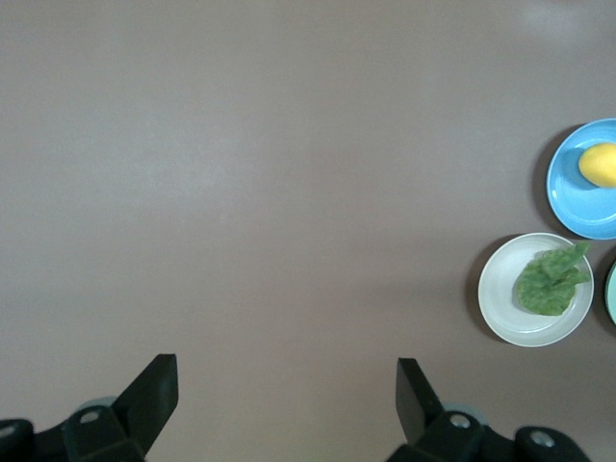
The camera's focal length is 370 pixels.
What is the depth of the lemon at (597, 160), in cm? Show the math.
Physical size ≈ 6.4 cm
Opposite edges: (597, 144), (597, 185)
Size in pixels = 185 - 144 = 41 px
Depth = focal length * physical size / size in pixels = 370 * 6.4 / 41 = 57.8 cm
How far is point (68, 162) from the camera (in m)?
0.621
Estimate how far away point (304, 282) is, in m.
0.647
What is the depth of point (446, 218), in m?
0.638
